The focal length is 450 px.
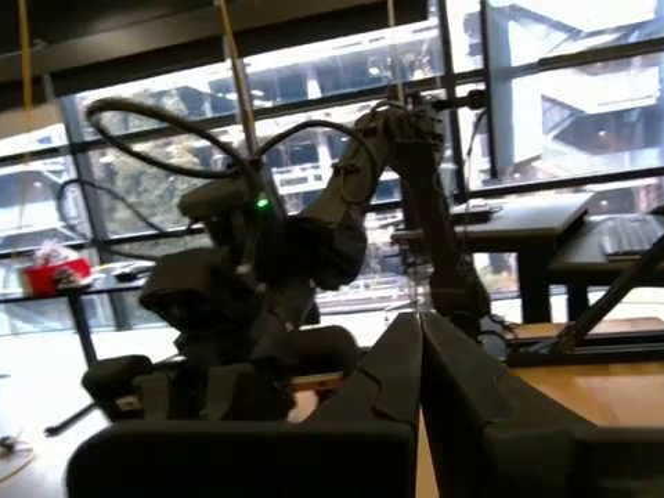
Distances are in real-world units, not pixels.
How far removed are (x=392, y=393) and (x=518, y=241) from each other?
1.176m

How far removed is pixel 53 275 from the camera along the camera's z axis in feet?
8.347

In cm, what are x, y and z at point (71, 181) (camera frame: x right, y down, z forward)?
(-194.5, -50.1, 351.2)

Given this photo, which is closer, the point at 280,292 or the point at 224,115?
the point at 280,292

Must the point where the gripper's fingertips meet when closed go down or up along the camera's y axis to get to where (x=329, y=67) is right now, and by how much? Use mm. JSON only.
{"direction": "up", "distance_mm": 1216}

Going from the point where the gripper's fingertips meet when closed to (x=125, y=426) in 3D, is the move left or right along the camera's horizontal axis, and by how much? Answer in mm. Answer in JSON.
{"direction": "left", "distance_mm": 36}

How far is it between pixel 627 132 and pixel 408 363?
10.442ft

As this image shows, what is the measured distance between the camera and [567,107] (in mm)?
2644

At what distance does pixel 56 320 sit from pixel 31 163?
1236 millimetres

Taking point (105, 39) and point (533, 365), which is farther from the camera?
point (105, 39)

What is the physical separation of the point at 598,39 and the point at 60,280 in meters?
3.388

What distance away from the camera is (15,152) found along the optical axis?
3.591 m

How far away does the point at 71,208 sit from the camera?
3599mm

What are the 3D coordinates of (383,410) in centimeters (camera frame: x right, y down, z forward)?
(0.7, 2.2, 6.1)

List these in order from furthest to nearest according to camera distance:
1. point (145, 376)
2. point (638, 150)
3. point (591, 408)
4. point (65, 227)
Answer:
point (65, 227), point (638, 150), point (591, 408), point (145, 376)

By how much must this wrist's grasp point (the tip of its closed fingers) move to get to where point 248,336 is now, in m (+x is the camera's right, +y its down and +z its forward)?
(-0.072, 0.036, 0.183)

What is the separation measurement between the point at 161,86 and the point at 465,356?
3561mm

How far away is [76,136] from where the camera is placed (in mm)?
3478

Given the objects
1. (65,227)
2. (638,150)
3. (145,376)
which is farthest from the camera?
(65,227)

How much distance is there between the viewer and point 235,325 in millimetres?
293

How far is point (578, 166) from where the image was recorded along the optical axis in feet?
8.782

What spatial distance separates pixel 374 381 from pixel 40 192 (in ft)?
13.894

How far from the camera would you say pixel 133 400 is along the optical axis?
305 mm

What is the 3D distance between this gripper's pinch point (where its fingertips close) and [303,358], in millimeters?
165

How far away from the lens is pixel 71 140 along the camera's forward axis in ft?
11.463

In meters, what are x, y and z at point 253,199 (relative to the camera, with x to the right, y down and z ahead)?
(-0.054, -0.034, 0.321)

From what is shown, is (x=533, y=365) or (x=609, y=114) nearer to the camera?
(x=533, y=365)
